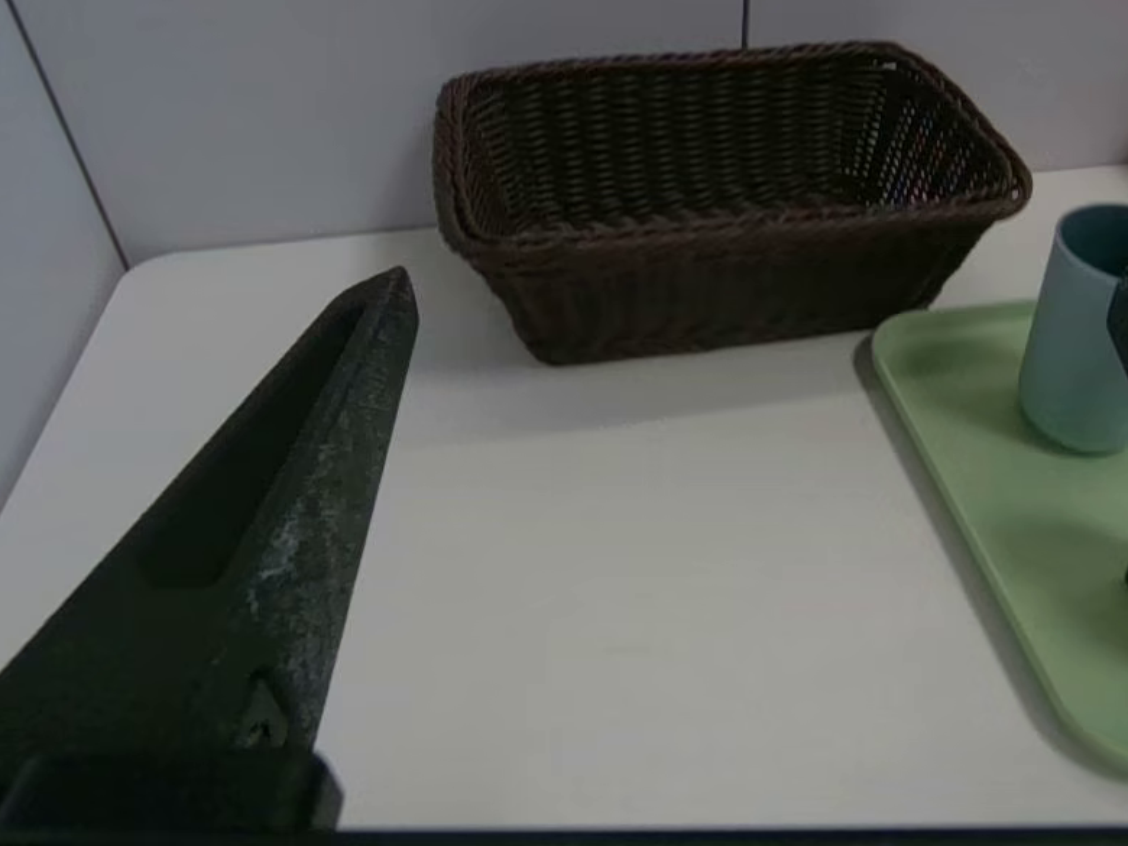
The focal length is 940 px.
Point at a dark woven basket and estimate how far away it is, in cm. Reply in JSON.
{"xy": [731, 197], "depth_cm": 60.7}
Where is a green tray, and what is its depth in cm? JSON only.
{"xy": [1046, 503], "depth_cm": 42.1}
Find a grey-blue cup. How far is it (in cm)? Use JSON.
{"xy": [1078, 402], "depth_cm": 42.5}
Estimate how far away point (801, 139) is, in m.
0.599
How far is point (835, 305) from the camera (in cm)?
49.2
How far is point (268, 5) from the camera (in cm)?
51.0
